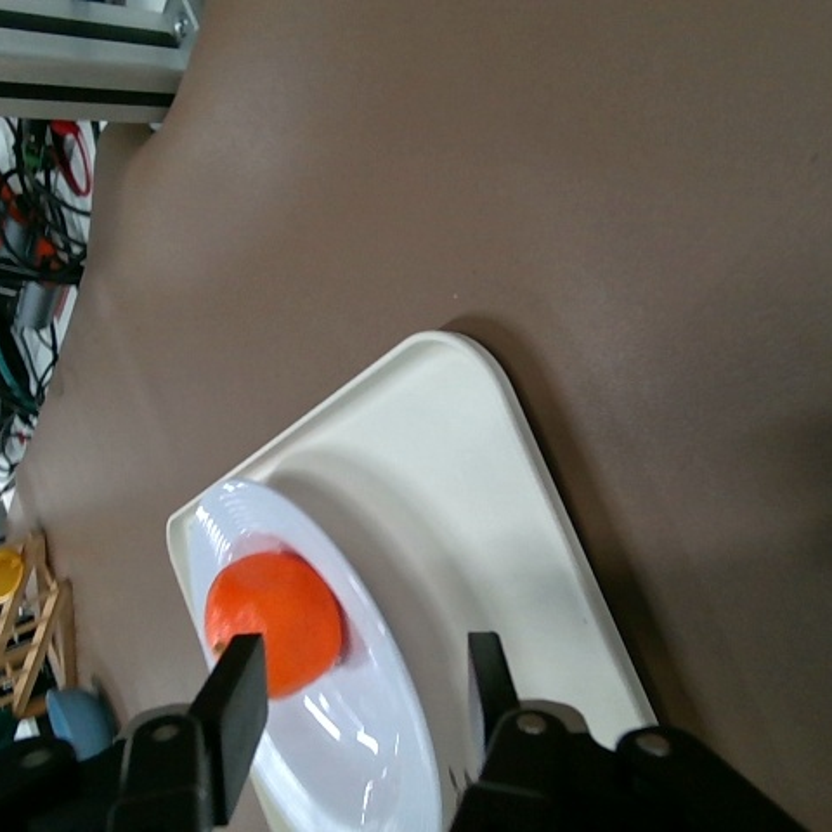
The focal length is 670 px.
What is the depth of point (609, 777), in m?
0.11
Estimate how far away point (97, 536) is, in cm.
73.4
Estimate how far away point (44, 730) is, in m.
1.02
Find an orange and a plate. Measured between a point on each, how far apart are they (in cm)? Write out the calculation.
Orange: pixel (269, 593), depth: about 34.3 cm
Plate: pixel (345, 761), depth: about 39.7 cm
Difference across the image: about 11.9 cm
Depth difference = 39.7 - 34.3 = 5.4 cm
Distance = sqrt(difference across the image^2 + depth difference^2) = sqrt(11.9^2 + 5.4^2) = 13.1 cm
